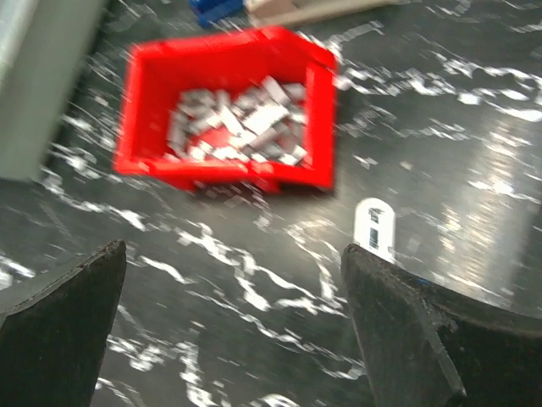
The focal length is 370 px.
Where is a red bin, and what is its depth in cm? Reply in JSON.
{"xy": [222, 61], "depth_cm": 33.1}
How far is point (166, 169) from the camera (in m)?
0.30
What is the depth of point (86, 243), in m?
0.41
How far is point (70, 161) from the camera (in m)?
0.44
